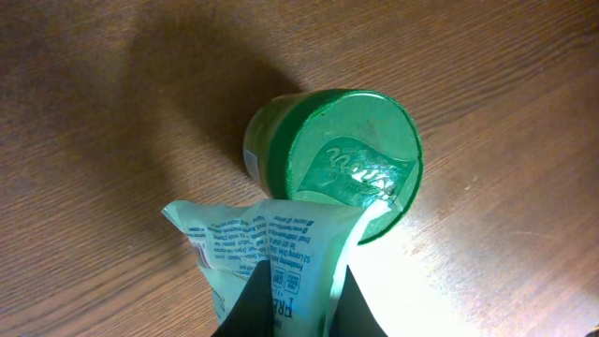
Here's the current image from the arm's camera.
dist the green jar located at <333, 164> to the spot at <572, 212> (cm): 37.5
farther object (the green jar located at <333, 164> | the spot at <387, 72>): spot at <387, 72>
measured depth of the spot at <435, 95> (cm): 23.9
the spot at <515, 47> distance from viewpoint (cm): 26.1
the spot at <515, 47> to the spot at <254, 80> straight line (cm): 23.3
lens-to-spot at <254, 80> distance (cm): 18.7
measured depth of the spot at <241, 246> (cm): 10.8
